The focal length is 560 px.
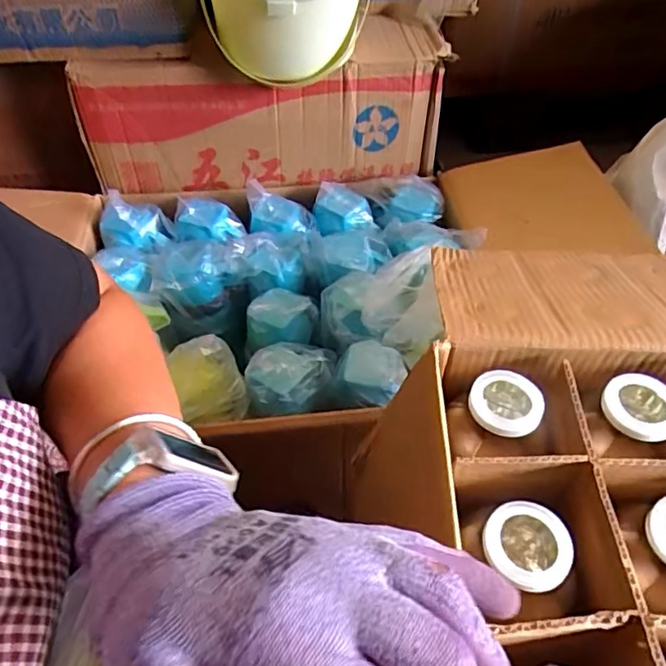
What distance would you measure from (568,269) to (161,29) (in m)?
0.61

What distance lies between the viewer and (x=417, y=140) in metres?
0.86

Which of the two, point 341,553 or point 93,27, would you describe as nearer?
point 341,553

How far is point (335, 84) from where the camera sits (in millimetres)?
792

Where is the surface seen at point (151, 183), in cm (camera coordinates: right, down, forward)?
(-29.5, -24.2, 89.4)

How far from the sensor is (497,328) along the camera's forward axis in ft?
1.57

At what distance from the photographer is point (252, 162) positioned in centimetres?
88.4

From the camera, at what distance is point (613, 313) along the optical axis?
19.49 inches

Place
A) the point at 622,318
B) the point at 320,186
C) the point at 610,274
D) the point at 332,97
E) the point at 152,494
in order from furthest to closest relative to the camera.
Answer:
1. the point at 320,186
2. the point at 332,97
3. the point at 610,274
4. the point at 622,318
5. the point at 152,494

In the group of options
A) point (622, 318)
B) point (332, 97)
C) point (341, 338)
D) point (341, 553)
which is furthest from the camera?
point (332, 97)

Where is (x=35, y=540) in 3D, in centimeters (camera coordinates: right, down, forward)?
(-12.9, 8.9, 24.2)

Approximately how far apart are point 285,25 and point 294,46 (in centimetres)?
3.6

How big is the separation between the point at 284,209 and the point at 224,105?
0.17m

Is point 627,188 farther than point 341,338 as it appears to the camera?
Yes

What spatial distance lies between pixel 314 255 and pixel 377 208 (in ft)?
0.48

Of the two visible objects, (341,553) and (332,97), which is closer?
(341,553)

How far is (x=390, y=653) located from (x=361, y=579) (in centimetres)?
2.3

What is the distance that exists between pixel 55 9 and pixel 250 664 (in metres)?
0.84

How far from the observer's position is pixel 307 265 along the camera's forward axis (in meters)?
0.82

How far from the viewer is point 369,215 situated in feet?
2.86

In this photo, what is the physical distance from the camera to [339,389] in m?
0.67

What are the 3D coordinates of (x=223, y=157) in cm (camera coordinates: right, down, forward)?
(-17.2, -27.6, 86.8)

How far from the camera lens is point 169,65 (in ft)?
2.54
